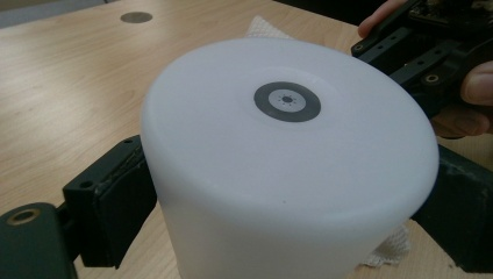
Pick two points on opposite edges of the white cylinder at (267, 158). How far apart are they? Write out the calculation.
Actual size ≈ 6.8 cm
Endpoints: (147, 158), (437, 158)
Size in the image = 437 - 147 = 290 px
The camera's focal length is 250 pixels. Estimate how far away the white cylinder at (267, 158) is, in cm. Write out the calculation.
Depth = focal length * actual size / size in the image = 250 * 6.8 / 290 = 5.9 cm
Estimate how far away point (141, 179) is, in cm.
7.8
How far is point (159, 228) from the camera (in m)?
0.166
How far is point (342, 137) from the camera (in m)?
0.061
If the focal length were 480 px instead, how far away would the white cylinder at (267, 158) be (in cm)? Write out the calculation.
Depth = focal length * actual size / size in the image = 480 * 6.8 / 290 = 11.3 cm
